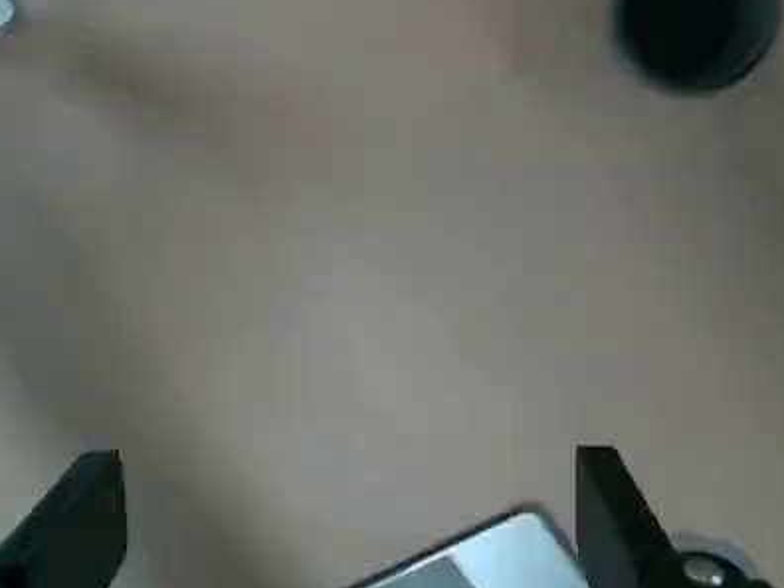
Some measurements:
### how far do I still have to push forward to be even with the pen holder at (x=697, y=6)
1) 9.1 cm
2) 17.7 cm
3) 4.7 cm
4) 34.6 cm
4

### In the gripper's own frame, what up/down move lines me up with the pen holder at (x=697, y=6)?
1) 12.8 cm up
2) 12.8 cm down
1

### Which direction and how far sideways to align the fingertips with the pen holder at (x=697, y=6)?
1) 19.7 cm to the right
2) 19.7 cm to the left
1

